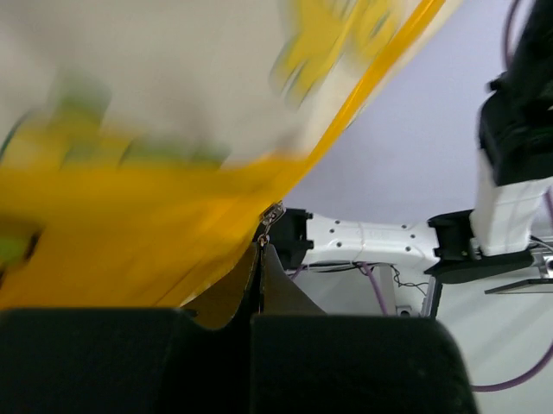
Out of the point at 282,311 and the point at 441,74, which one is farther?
the point at 441,74

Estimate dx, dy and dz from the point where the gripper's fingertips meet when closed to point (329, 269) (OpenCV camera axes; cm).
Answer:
(15.8, 15.2, 79.8)

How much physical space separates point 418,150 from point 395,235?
272 millimetres

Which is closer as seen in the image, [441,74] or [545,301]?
[441,74]

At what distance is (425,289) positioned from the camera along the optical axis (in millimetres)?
837

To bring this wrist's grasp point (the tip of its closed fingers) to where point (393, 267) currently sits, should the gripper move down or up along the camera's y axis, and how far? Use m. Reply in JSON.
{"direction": "down", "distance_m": 0.129}

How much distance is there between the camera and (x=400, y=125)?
655 mm

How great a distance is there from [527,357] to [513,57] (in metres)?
1.02

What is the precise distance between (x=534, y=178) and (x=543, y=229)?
54.6 cm

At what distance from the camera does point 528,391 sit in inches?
36.85

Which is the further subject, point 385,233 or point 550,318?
point 550,318

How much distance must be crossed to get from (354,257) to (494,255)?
0.18m

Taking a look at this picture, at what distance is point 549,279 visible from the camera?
2.280ft

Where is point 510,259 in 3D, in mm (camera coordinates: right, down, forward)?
(309, 66, 439)

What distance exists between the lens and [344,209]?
0.79 m

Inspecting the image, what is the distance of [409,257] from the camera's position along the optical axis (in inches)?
18.62

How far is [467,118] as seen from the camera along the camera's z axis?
2.018ft

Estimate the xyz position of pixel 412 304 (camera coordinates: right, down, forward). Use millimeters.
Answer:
(338, 236, 827)

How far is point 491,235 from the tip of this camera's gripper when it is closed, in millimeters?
382

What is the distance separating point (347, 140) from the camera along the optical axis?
27.58 inches

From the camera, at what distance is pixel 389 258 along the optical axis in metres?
0.48

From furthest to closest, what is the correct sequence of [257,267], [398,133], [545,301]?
[545,301], [398,133], [257,267]

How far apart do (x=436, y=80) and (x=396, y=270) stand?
455 mm

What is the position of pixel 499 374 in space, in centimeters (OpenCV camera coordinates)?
(66.2, 48.9, 98.5)

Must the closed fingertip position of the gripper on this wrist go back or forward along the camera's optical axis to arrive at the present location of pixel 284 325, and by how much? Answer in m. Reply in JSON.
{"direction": "back", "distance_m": 0.117}

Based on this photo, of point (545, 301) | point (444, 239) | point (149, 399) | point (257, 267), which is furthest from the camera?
point (545, 301)

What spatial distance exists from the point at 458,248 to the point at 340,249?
0.16 m
